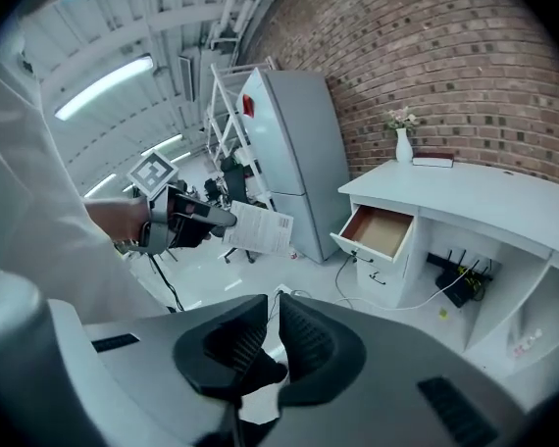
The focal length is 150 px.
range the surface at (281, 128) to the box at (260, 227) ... 35.8 in
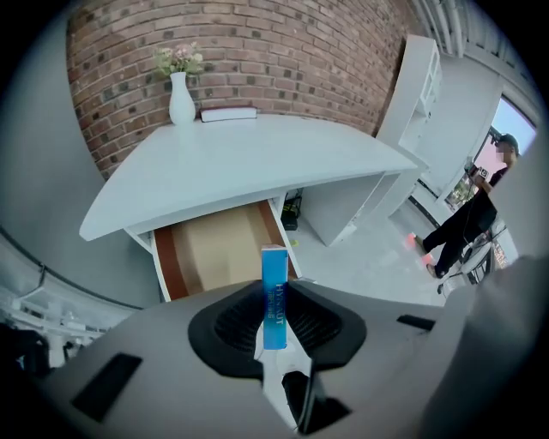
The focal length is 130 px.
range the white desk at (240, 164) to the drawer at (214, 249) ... 11.0 in
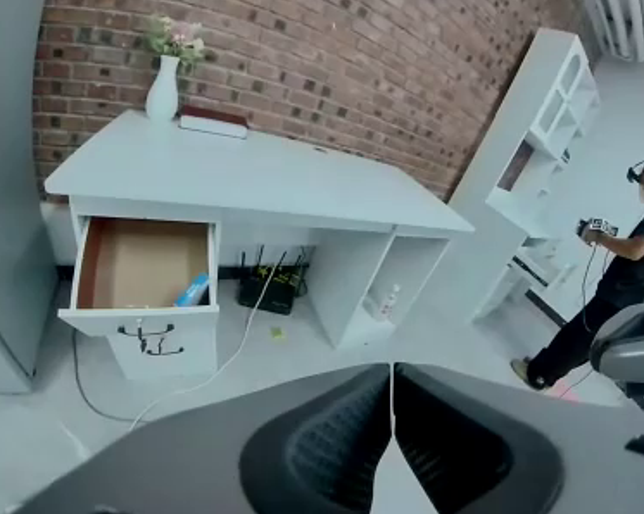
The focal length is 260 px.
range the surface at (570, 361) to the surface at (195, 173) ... 81.0 in
